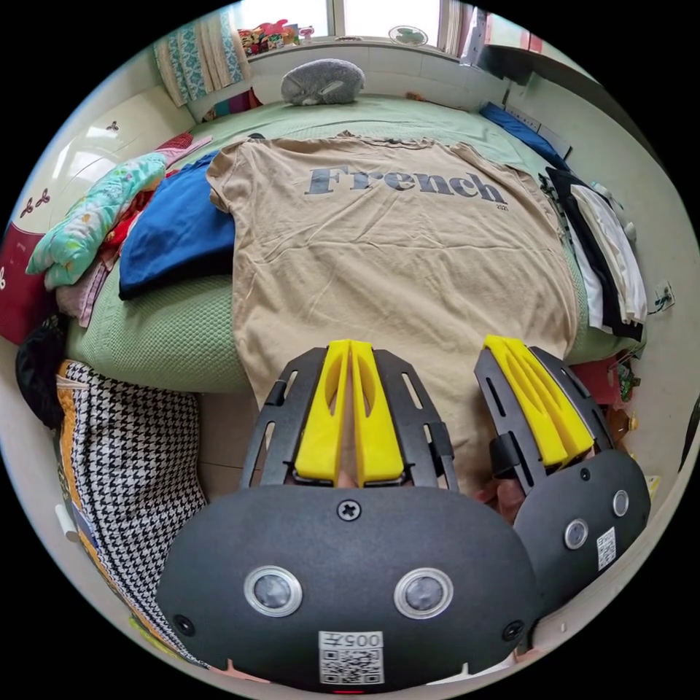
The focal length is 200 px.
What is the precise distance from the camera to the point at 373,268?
0.260 m

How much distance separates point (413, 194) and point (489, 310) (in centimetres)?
25.0

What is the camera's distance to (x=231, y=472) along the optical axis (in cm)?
66.1

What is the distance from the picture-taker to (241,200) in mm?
250

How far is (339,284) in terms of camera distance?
0.849ft

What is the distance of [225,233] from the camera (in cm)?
24.5

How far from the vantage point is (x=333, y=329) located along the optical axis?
24.1 cm

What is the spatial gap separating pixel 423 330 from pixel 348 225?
0.198 m

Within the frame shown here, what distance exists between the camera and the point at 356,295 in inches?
10.04

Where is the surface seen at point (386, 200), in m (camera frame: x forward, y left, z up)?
(0.294, -0.060, 0.268)

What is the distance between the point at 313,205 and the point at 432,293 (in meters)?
0.248

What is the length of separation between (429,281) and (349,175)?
284 millimetres

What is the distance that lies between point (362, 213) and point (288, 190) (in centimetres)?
15.7

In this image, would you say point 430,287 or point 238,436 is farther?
point 238,436

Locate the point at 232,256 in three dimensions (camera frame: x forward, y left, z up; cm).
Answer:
(26.2, 18.6, 15.1)

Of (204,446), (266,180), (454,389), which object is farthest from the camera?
(204,446)

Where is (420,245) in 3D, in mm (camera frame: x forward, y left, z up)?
(266, -99, 159)

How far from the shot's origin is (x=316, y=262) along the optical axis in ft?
0.876

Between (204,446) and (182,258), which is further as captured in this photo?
(204,446)

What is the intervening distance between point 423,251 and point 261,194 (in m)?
0.303

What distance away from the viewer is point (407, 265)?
10.14 inches

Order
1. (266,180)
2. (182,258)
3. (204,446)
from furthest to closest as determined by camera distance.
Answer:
(204,446), (266,180), (182,258)

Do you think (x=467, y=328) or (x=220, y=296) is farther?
(x=220, y=296)
